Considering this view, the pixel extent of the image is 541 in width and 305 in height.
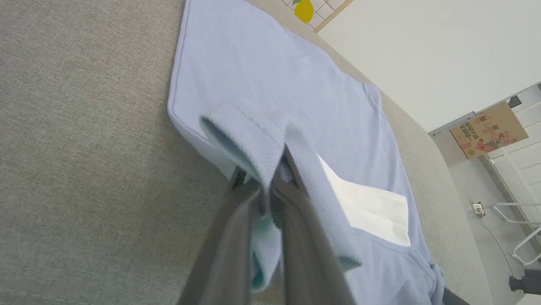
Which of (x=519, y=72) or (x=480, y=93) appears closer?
(x=519, y=72)

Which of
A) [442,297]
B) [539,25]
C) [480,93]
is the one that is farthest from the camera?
[480,93]

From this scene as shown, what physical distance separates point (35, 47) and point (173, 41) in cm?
10.9

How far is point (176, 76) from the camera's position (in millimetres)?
229

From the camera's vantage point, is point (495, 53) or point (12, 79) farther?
point (495, 53)

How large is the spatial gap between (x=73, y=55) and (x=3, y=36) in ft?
0.138

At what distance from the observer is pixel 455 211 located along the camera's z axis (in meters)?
0.609

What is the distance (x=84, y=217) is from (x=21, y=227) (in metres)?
0.032

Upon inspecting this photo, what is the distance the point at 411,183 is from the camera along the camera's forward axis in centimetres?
48.3

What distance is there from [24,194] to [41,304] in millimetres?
62

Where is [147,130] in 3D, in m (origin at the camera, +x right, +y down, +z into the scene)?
(-0.095, -0.017, 0.202)

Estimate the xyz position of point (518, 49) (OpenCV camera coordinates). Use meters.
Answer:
(1.169, -0.481, 1.240)

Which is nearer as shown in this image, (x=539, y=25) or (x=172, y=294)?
(x=172, y=294)

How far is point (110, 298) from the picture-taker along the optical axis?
0.164 m

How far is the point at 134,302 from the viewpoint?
172mm

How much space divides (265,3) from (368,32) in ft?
3.193

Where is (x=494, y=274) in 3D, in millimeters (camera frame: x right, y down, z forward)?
(1416, 775, 1779)

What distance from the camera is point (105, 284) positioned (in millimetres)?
164

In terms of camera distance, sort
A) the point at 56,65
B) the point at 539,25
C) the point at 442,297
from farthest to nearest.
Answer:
the point at 539,25 → the point at 442,297 → the point at 56,65

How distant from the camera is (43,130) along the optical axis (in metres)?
0.159

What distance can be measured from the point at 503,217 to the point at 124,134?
322.0cm

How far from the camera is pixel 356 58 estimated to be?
1324 millimetres

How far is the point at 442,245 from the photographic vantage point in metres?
0.474
